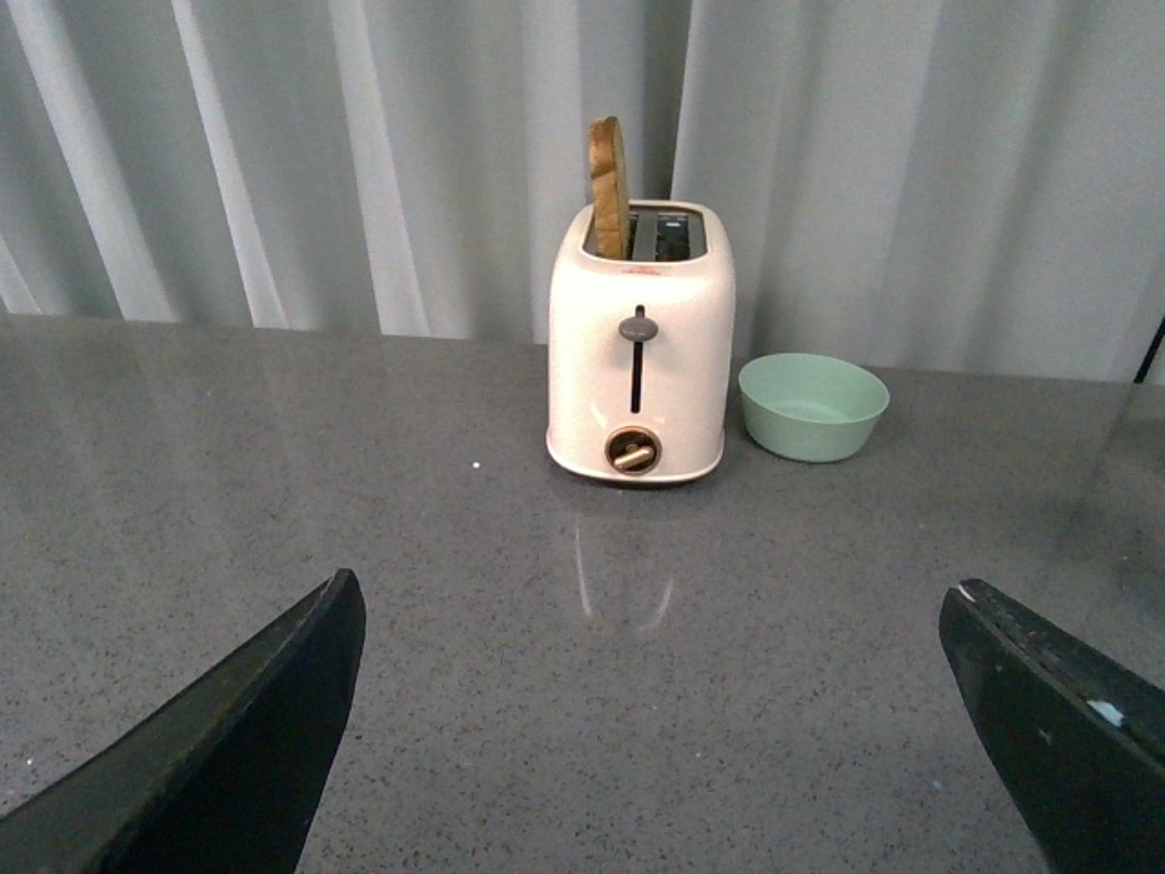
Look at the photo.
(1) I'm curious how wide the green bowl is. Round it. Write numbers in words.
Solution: eleven centimetres
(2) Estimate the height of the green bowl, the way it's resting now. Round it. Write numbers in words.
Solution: five centimetres
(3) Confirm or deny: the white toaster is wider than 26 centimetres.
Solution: nope
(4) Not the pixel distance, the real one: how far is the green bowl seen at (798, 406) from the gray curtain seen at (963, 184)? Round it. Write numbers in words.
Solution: twenty-five centimetres
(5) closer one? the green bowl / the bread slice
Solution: the bread slice
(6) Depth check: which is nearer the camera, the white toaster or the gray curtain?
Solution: the white toaster
